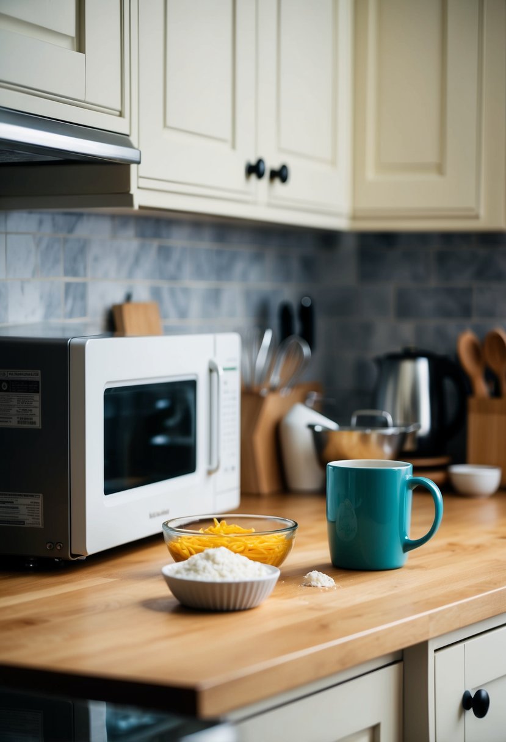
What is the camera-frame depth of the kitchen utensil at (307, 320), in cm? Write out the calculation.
Edge pixels: (310, 296), (311, 351)
Real size parallel to the image plane ≈ 13.5 cm
Size in pixels = √((311 − 310)² + (351 − 296)²) = 55 px
Focal length ≈ 970 px
Distance from the camera = focal length × real size / size in pixels = 970 × 13.5 / 55 = 238.1 cm
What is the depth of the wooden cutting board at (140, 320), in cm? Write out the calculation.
Edge pixels: (113, 318), (161, 319)
Real size parallel to the image plane ≈ 9.4 cm
Size in pixels = √((161 − 113)² + (319 − 318)²) = 48 px
Distance from the camera = focal length × real size / size in pixels = 970 × 9.4 / 48 = 190.0 cm
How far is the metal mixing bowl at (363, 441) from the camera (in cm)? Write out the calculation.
Edge pixels: (313, 440), (418, 431)
Real size parallel to the image plane ≈ 21.8 cm
Size in pixels = √((418 − 313)² + (440 − 431)²) = 105 px
Distance from the camera = focal length × real size / size in pixels = 970 × 21.8 / 105 = 201.4 cm
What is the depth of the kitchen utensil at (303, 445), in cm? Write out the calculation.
Edge pixels: (312, 408), (292, 491)
Real size parallel to the image plane ≈ 18.5 cm
Size in pixels = √((312 − 292)² + (491 − 408)²) = 85 px
Distance from the camera = focal length × real size / size in pixels = 970 × 18.5 / 85 = 211.1 cm
